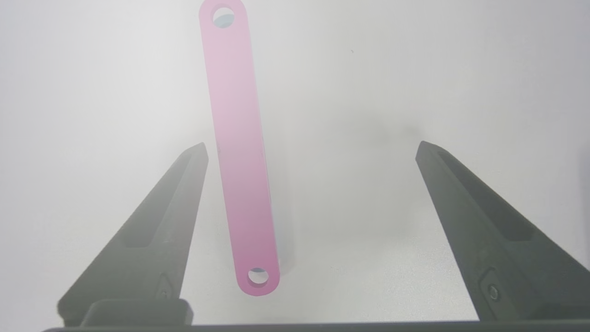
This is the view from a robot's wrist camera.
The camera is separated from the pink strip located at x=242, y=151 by 126 mm.
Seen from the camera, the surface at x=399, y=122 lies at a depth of 139 mm.
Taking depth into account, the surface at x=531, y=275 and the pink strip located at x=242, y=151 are 101 mm apart.
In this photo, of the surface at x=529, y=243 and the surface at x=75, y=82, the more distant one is the surface at x=75, y=82.
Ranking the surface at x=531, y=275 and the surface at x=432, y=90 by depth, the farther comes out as the surface at x=432, y=90.
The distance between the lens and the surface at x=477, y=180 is 94 mm.
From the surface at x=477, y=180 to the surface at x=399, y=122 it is 52 mm.
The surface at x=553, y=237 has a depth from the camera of 143 mm.
